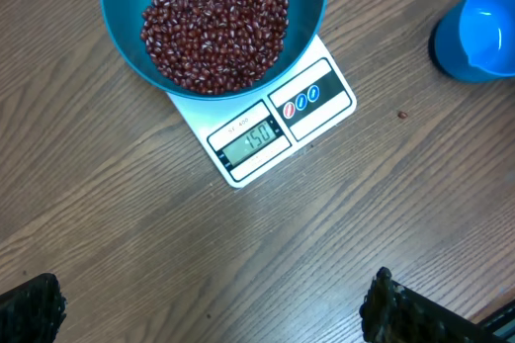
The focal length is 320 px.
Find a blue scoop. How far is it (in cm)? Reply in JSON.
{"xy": [485, 33], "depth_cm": 32.6}
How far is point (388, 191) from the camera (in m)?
0.336
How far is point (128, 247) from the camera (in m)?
0.348
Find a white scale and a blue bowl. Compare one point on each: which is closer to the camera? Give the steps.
White scale: at (252, 128), depth ~ 32.1 cm
Blue bowl: at (125, 26), depth ~ 26.4 cm
Comparison: 26.4 < 32.1
Answer: blue bowl
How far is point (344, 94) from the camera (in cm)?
31.7
